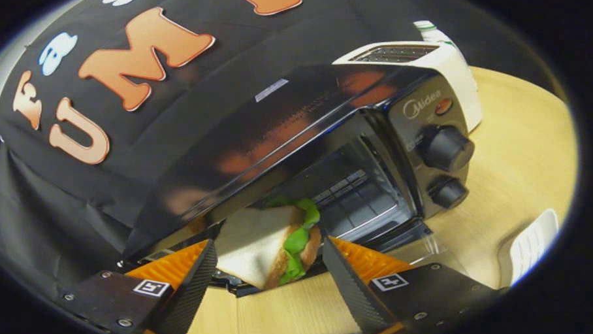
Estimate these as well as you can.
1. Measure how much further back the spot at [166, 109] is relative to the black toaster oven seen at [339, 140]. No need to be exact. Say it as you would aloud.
Three hundred forty-nine millimetres.
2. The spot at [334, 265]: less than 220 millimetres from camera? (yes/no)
Yes.
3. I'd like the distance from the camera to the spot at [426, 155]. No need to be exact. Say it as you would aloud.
One hundred nineteen millimetres.
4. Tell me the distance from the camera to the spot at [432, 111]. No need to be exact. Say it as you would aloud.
One hundred three millimetres.
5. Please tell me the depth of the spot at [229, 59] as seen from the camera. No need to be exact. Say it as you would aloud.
Four hundred thirty-five millimetres.
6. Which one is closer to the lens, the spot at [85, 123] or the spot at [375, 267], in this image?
The spot at [375, 267].
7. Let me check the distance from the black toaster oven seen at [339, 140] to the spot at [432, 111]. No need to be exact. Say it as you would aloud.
Sixty-one millimetres.
